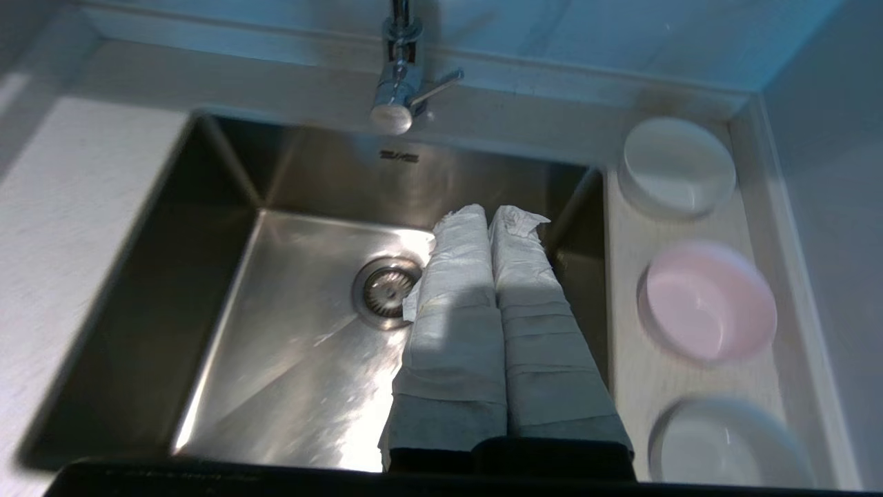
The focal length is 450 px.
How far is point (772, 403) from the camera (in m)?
0.407
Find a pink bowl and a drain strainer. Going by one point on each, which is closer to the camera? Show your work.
Pink bowl: at (706, 302), depth: about 45.9 cm
Drain strainer: at (388, 277), depth: about 69.3 cm
Comparison: 45.9 < 69.3
Closer to the camera: pink bowl
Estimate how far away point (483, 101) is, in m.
0.580
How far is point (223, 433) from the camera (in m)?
0.583
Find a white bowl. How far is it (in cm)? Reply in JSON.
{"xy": [679, 168], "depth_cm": 54.0}
